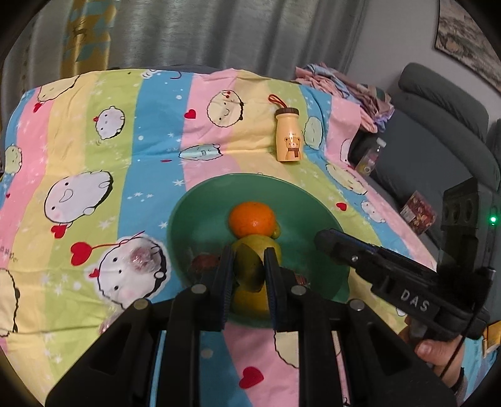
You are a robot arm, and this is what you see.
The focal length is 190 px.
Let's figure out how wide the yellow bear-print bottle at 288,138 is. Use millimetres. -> 64 millimetres.
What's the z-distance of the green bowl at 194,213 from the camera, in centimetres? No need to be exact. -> 23 centimetres.
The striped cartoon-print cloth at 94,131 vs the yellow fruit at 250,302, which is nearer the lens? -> The yellow fruit.
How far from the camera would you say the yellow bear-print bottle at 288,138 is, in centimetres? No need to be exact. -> 44 centimetres.
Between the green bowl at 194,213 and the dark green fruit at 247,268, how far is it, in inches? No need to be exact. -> 6 inches.
